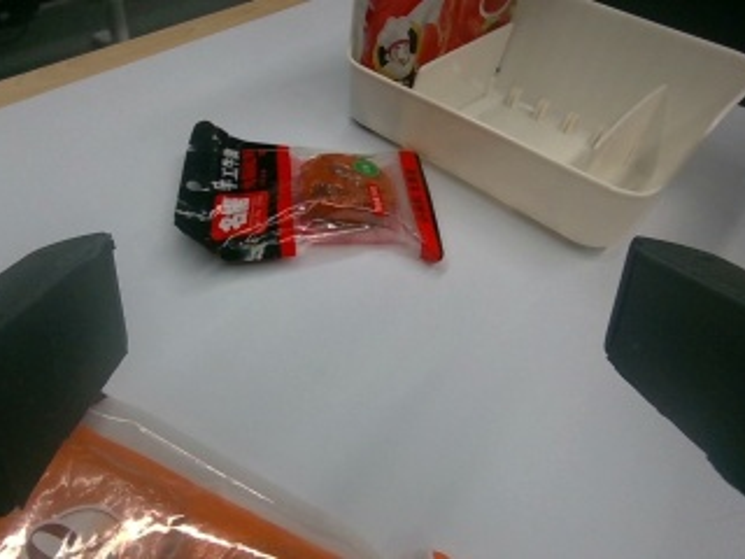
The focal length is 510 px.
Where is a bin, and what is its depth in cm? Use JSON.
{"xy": [583, 220], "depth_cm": 29.5}
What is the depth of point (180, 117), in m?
0.38
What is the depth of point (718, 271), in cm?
7.4
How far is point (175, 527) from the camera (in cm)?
17.6
